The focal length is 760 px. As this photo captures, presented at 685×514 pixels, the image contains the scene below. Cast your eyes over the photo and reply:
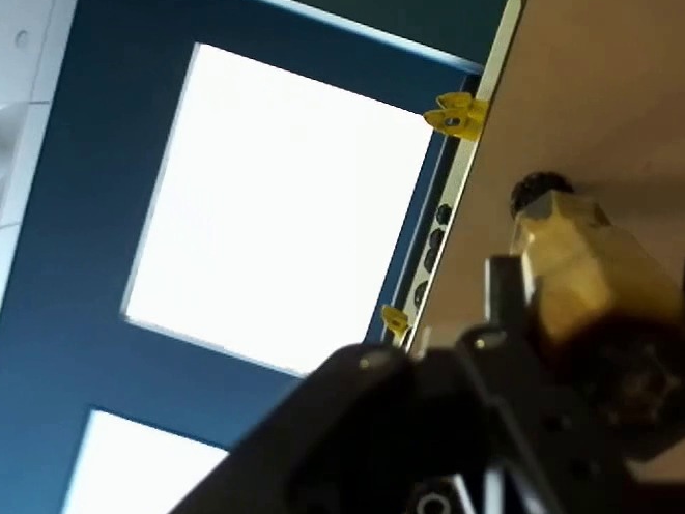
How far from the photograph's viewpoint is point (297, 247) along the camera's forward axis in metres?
2.973

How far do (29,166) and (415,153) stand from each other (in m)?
1.410

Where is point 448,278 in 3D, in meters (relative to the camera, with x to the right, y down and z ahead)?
(0.045, 0.009, 0.322)

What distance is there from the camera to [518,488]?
93 mm

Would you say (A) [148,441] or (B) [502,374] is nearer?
(B) [502,374]

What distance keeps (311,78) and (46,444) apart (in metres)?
1.814

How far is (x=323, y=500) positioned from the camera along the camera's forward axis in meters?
0.098

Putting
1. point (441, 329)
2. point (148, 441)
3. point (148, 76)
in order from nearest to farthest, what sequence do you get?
1. point (441, 329)
2. point (148, 76)
3. point (148, 441)

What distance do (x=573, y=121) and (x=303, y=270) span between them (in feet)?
8.882

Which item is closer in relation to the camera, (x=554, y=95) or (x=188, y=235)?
(x=554, y=95)

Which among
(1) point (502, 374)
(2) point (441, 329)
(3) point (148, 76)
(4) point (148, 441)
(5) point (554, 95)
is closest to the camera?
(1) point (502, 374)

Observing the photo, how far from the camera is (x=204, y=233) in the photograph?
302.0 cm

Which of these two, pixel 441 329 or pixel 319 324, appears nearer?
pixel 441 329

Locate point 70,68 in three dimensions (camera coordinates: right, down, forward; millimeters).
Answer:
(-971, -689, 2926)

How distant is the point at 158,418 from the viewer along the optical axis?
320.4 cm

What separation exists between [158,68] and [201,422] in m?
1.379

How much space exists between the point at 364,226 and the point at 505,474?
2.817m

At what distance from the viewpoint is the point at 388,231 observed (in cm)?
290.3

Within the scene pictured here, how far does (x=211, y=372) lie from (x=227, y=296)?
31.2 cm

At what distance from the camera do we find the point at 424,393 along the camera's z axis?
0.120 metres

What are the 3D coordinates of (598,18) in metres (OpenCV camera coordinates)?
(0.101, -0.095, 0.286)

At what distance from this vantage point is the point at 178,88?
288.5cm

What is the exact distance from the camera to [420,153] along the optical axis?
110.61 inches
